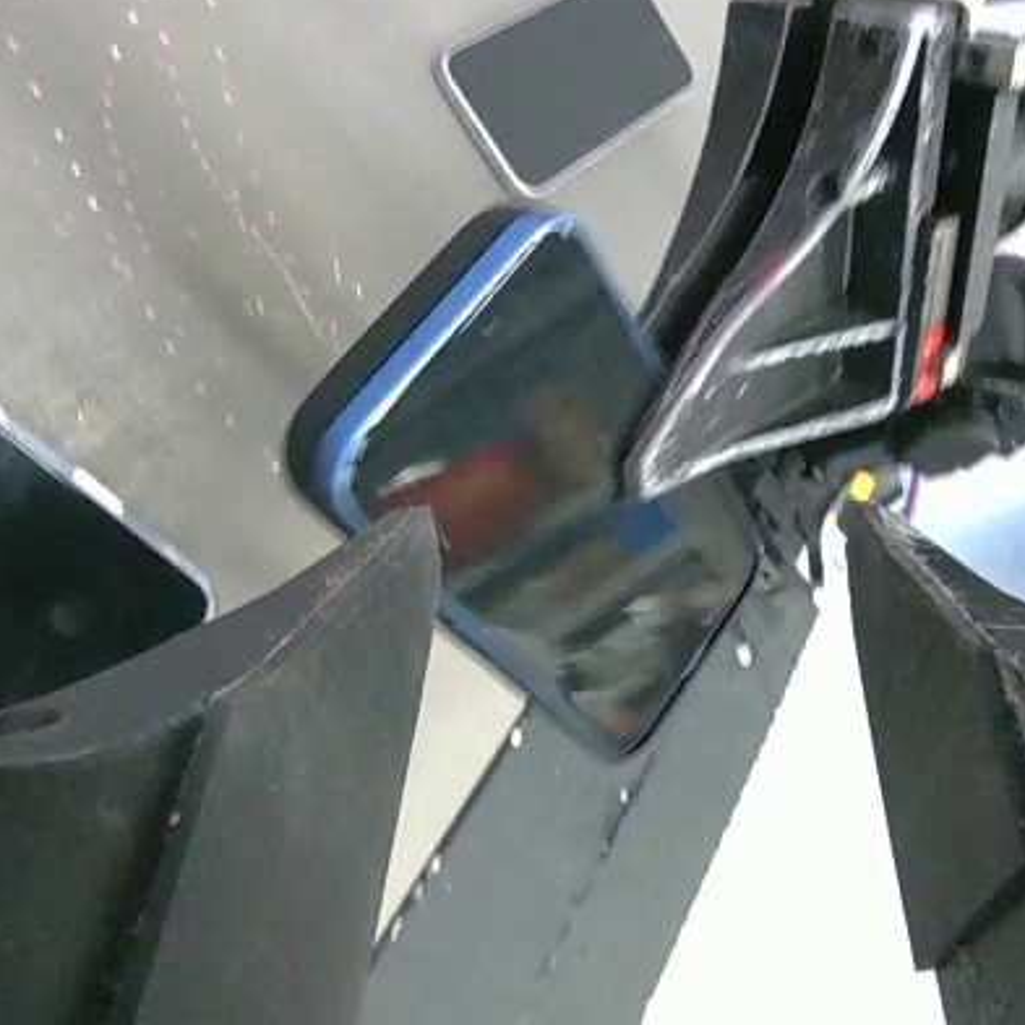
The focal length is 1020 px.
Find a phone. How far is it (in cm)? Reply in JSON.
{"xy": [551, 87], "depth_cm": 46.3}
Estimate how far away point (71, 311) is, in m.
0.314
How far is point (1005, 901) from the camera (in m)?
0.084
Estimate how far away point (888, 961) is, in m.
0.500
